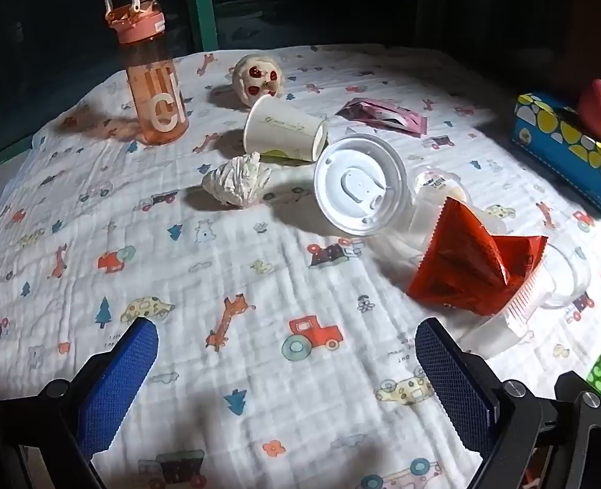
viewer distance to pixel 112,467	15.5 cm
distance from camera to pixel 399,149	38.9 cm
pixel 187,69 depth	53.8 cm
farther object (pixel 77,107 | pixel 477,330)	pixel 77,107
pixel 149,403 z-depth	19.2 cm
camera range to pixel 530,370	18.8 cm
